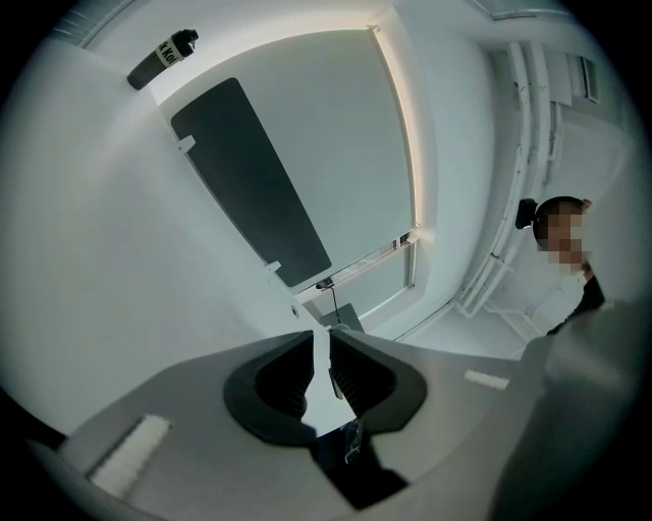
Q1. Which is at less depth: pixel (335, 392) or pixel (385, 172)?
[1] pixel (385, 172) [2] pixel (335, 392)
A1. [2]

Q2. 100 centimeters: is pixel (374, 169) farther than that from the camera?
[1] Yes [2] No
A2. [2]

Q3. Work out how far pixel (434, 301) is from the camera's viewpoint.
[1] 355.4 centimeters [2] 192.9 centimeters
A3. [2]

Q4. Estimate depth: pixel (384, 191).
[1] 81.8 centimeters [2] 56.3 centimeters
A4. [1]

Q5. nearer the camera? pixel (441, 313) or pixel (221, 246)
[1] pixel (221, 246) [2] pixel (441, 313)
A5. [1]

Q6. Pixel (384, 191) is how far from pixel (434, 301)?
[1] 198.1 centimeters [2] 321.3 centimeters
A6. [1]

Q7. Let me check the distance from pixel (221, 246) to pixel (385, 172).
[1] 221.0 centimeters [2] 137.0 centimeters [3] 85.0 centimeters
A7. [3]

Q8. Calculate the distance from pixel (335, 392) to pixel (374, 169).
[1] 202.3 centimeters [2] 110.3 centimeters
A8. [2]

